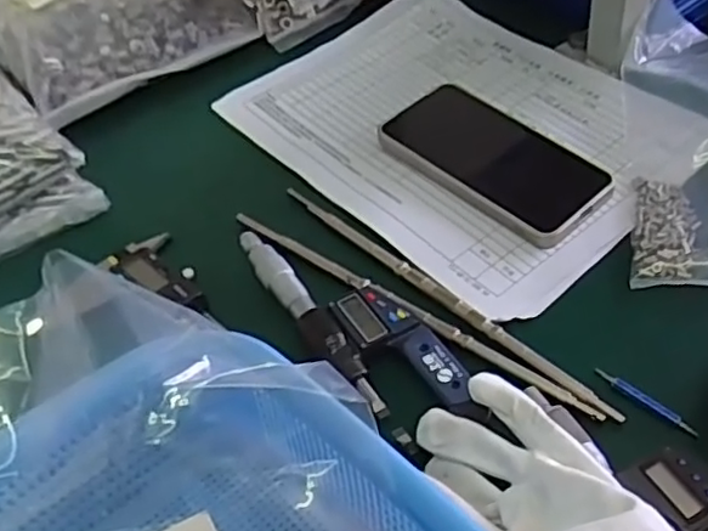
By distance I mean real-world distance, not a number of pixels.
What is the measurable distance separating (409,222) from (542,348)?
12.6 cm

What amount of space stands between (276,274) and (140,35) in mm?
261

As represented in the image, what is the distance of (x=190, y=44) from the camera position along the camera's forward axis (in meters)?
0.61

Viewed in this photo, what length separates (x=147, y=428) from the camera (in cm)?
27.6

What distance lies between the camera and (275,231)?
18.68 inches

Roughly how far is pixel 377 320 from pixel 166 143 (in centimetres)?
23.4

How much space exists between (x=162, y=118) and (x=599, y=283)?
334 millimetres

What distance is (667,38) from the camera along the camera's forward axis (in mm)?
521

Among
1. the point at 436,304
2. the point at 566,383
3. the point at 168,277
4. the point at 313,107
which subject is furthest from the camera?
the point at 313,107

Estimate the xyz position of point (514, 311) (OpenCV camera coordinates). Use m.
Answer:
(0.090, 0.026, 0.403)

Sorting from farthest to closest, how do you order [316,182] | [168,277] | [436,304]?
[316,182]
[168,277]
[436,304]

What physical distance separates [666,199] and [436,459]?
22.8 cm

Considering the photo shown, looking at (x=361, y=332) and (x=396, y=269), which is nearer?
(x=361, y=332)

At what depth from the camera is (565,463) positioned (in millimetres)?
308

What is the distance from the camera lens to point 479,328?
1.292 feet

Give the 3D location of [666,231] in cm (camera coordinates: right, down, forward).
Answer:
(18.6, -2.2, 41.9)

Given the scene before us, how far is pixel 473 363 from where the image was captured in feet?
1.25

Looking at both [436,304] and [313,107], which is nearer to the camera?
[436,304]

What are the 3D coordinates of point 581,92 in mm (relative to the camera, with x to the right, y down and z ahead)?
(164, -124, 529)

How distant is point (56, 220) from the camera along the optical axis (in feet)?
1.67

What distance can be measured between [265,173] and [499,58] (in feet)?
0.66

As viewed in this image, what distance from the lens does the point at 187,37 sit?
24.11 inches

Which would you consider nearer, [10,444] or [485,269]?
[10,444]
